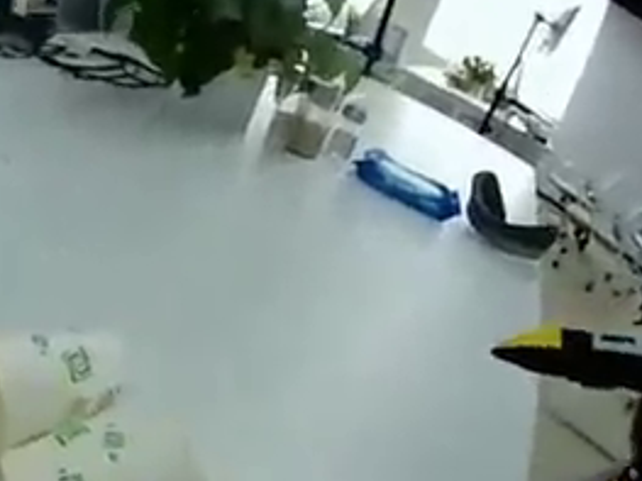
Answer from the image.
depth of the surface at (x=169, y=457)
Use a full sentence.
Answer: The camera sees the surface at (x=169, y=457) at a depth of 20.0 cm.
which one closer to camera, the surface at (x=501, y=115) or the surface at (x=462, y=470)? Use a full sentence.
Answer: Between the surface at (x=501, y=115) and the surface at (x=462, y=470), the one closer to the camera is the surface at (x=462, y=470).
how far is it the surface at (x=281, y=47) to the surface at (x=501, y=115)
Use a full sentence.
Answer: Measured point to point, the surface at (x=281, y=47) and the surface at (x=501, y=115) are 287.5 cm apart.
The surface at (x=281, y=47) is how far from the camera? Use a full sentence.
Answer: From where the picture was taken, the surface at (x=281, y=47) is about 72.4 cm away.
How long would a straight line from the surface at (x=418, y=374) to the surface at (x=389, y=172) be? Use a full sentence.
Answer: From the surface at (x=418, y=374) to the surface at (x=389, y=172) it is 43.7 cm.
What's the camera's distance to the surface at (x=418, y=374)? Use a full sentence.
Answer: Measured from the camera, the surface at (x=418, y=374) is 43.9 cm away.
